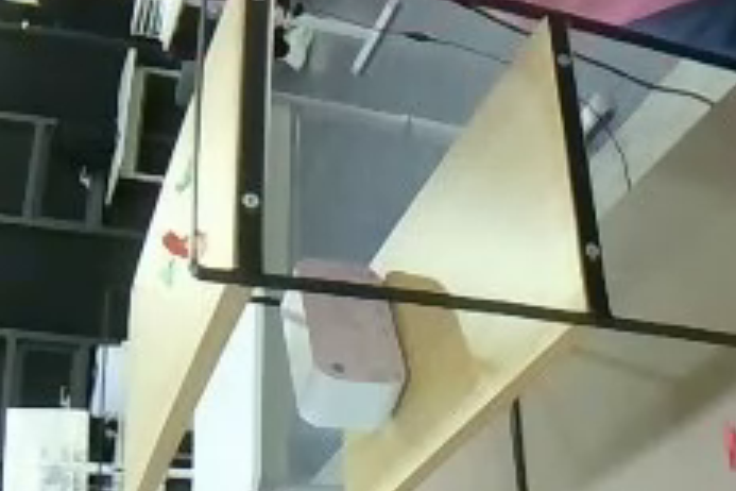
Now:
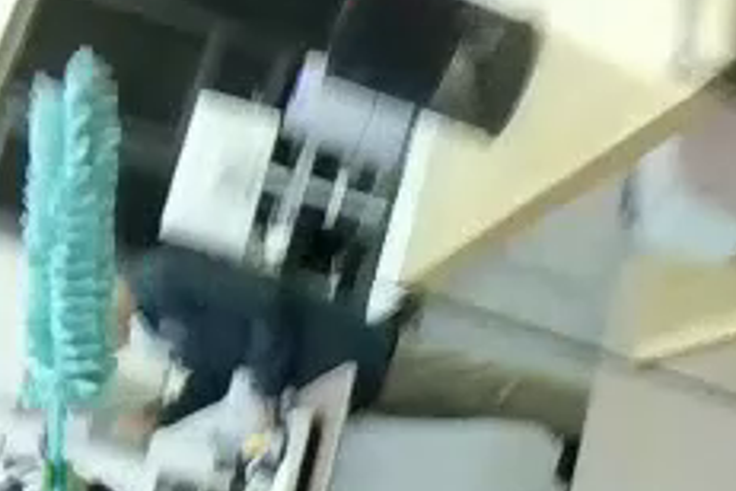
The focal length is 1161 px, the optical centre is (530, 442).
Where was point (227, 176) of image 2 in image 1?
[52, 477]
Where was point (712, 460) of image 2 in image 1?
out of view
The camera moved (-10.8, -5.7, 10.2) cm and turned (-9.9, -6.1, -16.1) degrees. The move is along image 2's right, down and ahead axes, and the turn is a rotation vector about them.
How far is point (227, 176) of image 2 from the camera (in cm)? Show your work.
Match in image 1: (52, 477)
Lens distortion: too large to triangulate
Depth by eye ≈ 375.8 cm
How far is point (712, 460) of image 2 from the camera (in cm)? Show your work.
Match in image 1: out of view, so can't triangulate
Depth by eye ≈ 101.9 cm
